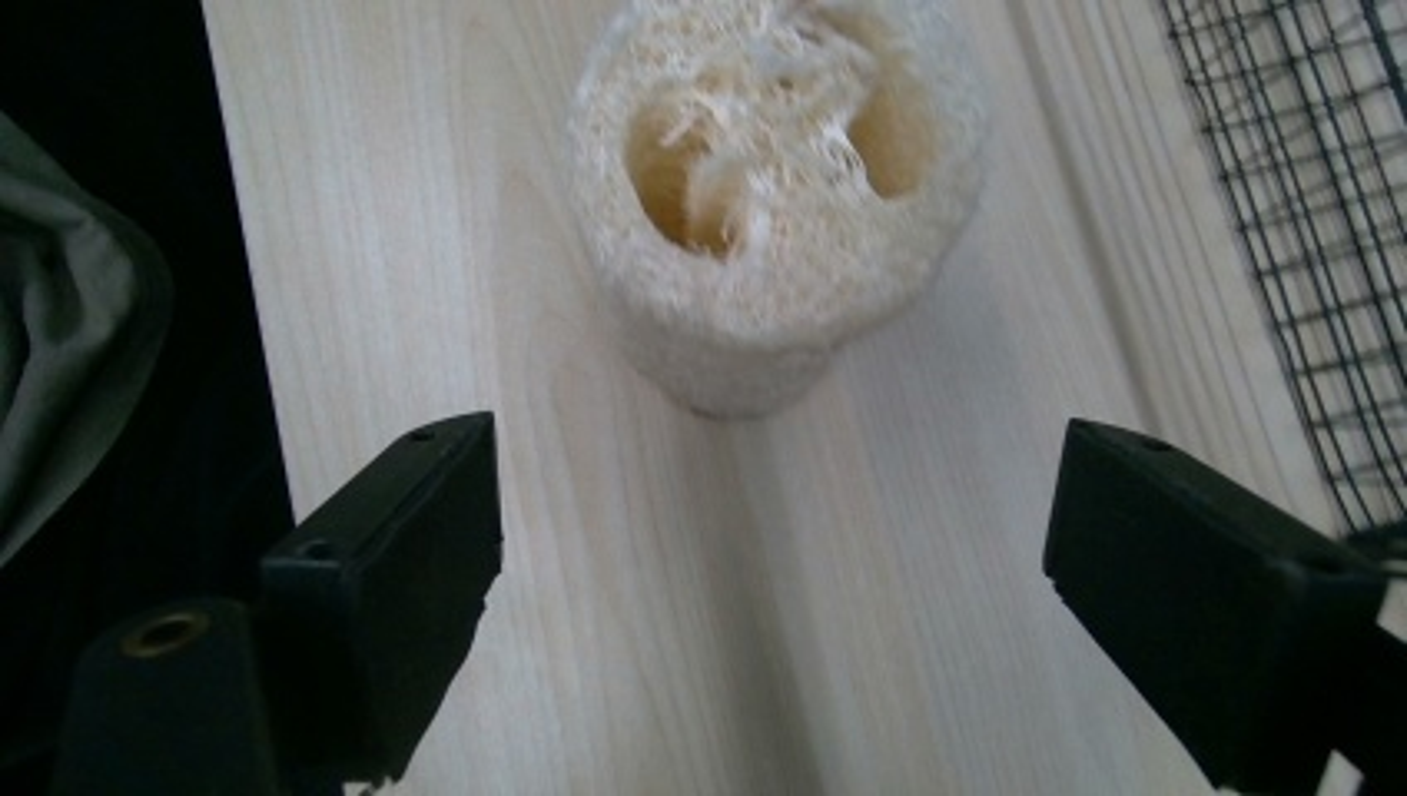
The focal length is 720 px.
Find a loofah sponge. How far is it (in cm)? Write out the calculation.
Position in the image: (778, 117)
Edges: (575, 208), (970, 208)
Span in pixels = 970 − 575 = 395 px
Actual span ≈ 5.6 cm
Distance = focal length × actual span / span in pixels = 720 × 5.6 / 395 = 10.2 cm
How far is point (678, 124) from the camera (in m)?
0.104
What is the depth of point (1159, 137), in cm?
18.7
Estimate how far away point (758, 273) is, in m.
0.101
